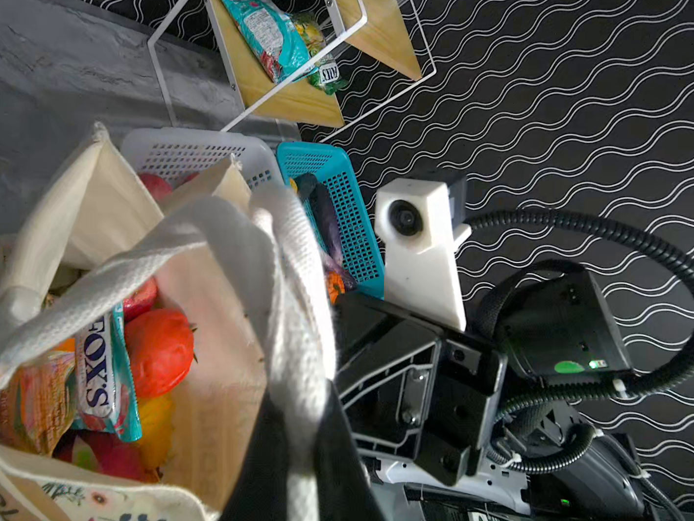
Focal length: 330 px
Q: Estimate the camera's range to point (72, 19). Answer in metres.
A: It's 0.429 metres away.
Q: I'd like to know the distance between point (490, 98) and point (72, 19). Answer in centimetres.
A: Best guess: 76.2 centimetres.
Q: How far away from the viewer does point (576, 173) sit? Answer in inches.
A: It's about 25.9 inches away.
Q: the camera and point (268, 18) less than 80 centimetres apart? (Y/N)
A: Y
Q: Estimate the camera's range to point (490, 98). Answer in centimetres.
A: About 70.6 centimetres.
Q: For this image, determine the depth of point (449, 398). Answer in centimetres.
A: Estimated at 18.7 centimetres.
